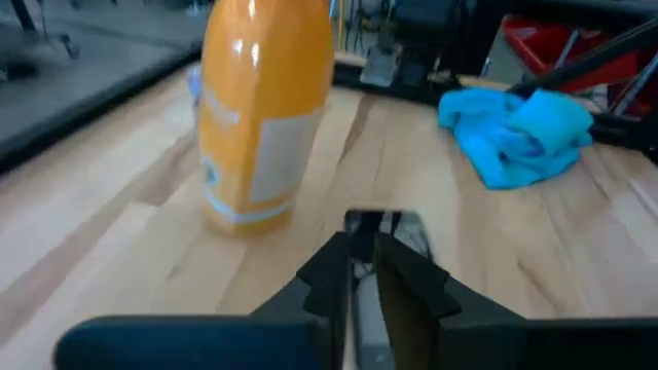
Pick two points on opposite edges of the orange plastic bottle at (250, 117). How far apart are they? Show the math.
Physical span: about 8.6 cm
Edge pixels: (197, 117), (322, 117)
Span in the image = 322 - 197 = 125 px
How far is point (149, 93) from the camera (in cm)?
46.4
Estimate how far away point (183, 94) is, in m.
0.474
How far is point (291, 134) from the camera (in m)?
0.224
